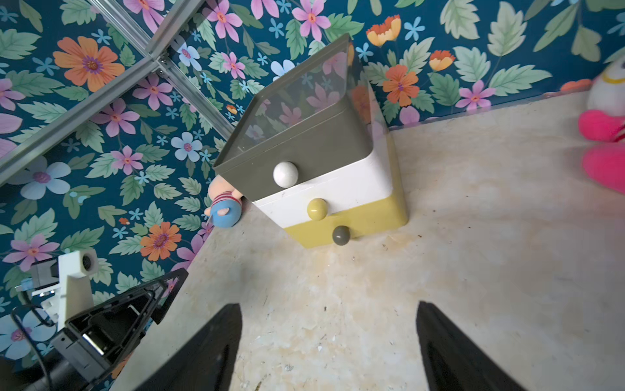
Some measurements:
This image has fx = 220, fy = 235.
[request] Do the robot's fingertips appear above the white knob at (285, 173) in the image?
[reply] No.
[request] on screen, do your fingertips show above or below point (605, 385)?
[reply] Above.
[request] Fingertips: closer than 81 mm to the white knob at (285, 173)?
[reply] No.
